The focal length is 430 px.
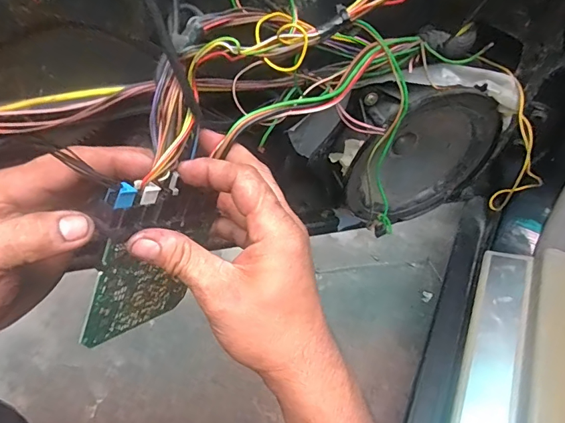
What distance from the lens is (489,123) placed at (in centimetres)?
41.1

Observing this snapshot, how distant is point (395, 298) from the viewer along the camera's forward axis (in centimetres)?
86.5

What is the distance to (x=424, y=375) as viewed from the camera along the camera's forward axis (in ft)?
1.578

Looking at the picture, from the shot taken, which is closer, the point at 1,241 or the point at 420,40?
the point at 1,241

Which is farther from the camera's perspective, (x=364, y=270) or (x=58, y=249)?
(x=364, y=270)

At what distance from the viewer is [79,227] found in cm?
22.7

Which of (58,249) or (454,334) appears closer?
(58,249)

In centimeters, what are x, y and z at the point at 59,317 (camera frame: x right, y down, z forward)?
(-39.8, 19.0, 76.9)

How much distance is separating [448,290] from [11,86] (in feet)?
1.665

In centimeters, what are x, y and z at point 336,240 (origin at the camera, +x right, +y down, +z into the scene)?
(11.6, 6.3, 92.9)

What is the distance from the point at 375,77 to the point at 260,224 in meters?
0.182

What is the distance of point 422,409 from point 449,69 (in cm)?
34.4

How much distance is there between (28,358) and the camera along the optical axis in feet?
2.402

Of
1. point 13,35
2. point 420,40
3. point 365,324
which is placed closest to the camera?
point 13,35

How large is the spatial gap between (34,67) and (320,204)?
0.300 m

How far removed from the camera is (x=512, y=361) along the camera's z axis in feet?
1.401

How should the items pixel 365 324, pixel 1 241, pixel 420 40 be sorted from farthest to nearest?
pixel 365 324
pixel 420 40
pixel 1 241

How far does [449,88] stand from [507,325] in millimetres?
262

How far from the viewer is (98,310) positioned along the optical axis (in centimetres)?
25.3

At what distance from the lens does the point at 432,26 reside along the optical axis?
1.139 feet

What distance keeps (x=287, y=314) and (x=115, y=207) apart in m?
0.110

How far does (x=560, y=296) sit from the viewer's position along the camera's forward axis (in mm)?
452

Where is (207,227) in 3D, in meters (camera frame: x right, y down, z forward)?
(-0.055, 0.012, 0.317)
